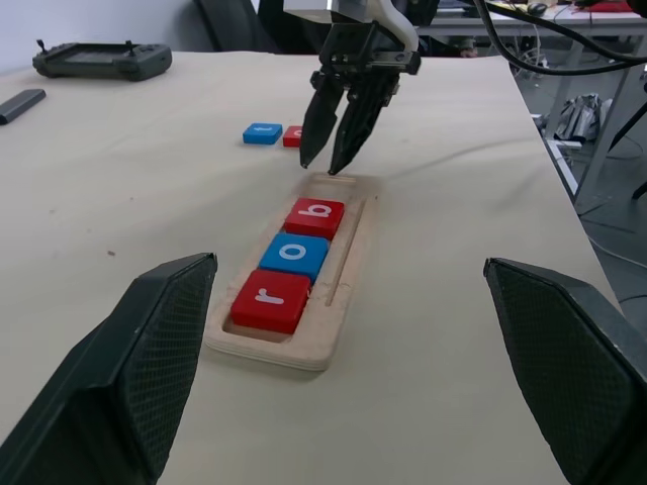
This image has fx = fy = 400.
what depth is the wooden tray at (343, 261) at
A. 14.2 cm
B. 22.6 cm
B.
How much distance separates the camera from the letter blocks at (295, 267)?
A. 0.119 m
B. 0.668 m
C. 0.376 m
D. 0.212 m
D.
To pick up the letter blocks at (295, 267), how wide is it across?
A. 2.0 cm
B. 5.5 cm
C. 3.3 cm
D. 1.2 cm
C.
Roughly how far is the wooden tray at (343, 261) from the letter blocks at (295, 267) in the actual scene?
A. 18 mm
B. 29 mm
B.
